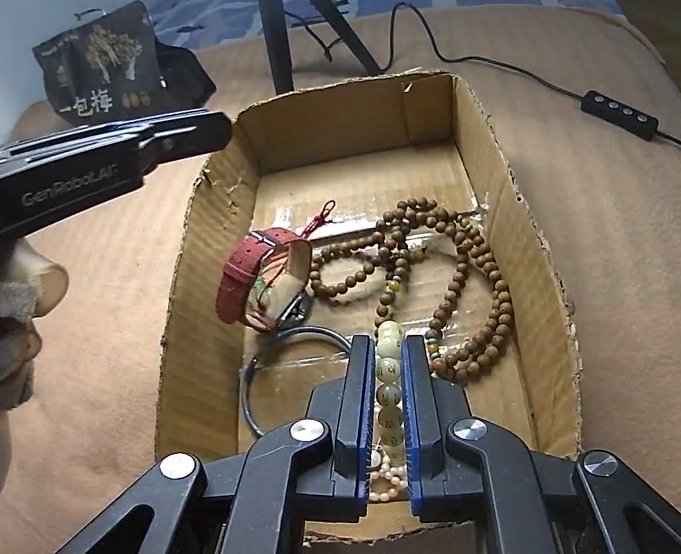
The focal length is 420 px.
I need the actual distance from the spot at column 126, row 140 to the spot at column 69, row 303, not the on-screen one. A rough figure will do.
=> Best guess: 270 millimetres.
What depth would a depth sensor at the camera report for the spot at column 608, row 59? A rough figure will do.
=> Roughly 324 millimetres from the viewpoint.
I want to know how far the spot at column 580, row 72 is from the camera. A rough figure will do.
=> Depth: 320 millimetres.
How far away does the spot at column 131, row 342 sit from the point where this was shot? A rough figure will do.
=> The spot at column 131, row 342 sits about 273 millimetres away.
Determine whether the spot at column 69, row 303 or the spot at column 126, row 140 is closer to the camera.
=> The spot at column 126, row 140 is closer to the camera.
